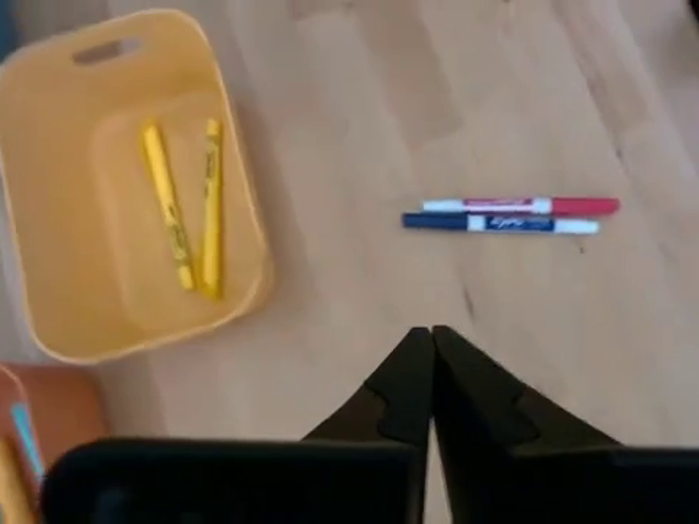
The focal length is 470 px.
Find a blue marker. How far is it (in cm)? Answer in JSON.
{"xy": [417, 220], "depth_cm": 33.7}
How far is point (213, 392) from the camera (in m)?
0.34
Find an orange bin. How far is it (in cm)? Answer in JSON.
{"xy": [117, 74], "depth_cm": 33.4}
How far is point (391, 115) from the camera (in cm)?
35.6
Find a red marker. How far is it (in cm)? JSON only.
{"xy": [491, 205], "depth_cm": 33.2}
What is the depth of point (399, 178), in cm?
35.0
